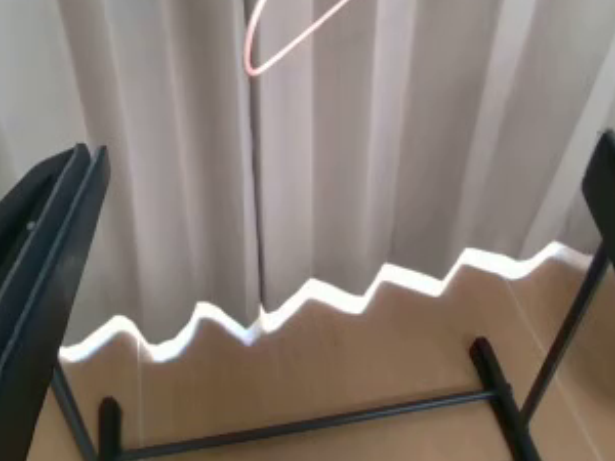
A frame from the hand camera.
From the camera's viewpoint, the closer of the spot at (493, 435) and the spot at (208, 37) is the spot at (208, 37).
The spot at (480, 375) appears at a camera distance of 1.39 m.
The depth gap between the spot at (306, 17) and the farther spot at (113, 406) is 0.31 m.
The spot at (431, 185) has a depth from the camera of 1.32 m.
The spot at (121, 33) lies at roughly 0.92 m from the camera.
